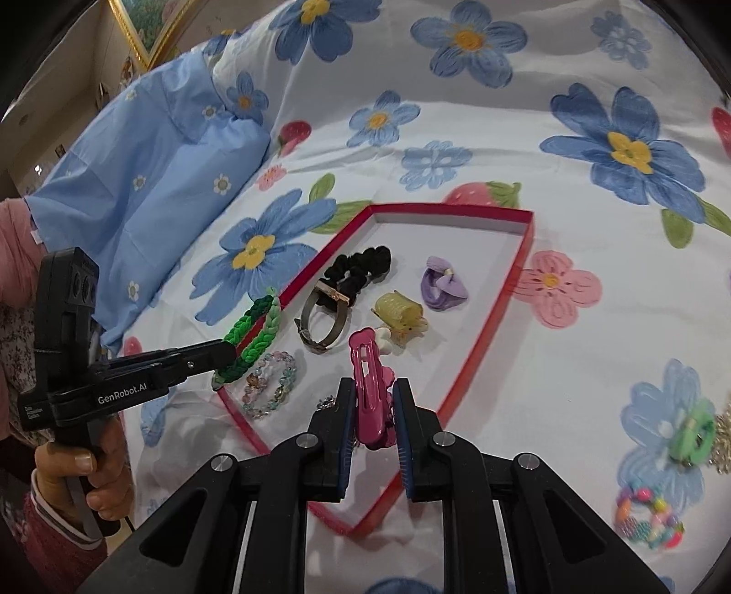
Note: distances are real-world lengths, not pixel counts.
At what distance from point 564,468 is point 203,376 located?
1.147ft

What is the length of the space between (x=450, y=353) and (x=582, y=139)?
378 millimetres

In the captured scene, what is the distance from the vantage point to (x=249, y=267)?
395mm

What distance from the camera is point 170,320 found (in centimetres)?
39.1

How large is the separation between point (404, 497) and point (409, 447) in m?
0.100

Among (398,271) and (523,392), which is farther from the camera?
(398,271)

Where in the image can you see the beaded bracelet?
[270, 384]

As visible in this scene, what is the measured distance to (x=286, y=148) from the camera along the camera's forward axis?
562 mm

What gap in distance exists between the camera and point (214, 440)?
188 millimetres

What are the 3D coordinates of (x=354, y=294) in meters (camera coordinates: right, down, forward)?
(-0.017, -0.019, 0.275)

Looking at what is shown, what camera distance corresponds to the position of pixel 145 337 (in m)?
0.395

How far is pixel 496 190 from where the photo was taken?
0.908 ft

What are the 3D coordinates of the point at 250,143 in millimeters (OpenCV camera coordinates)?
(-298, -419, 556)

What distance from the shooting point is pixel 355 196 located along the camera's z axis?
0.396 meters

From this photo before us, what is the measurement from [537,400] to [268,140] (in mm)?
765

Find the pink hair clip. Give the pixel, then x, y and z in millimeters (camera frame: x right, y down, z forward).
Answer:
[368, 389], at (-1, 33, 119)

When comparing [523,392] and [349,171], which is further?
[349,171]

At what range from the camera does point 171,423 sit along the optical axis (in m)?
0.200

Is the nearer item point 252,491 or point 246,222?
point 252,491
